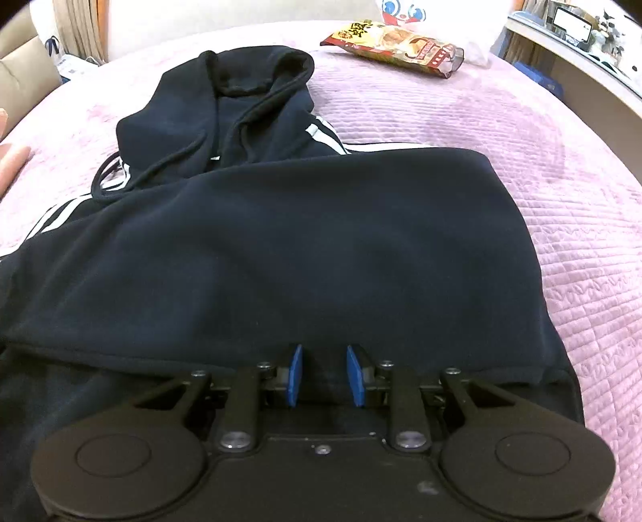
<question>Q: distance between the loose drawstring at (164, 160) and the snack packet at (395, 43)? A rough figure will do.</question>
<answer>18 inches</answer>
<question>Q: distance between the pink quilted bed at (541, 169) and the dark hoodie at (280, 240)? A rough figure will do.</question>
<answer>14 inches</answer>
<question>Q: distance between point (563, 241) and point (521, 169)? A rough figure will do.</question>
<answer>4 inches</answer>
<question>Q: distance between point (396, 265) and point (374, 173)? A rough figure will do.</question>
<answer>2 inches</answer>
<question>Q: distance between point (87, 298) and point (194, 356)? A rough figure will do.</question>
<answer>3 inches</answer>
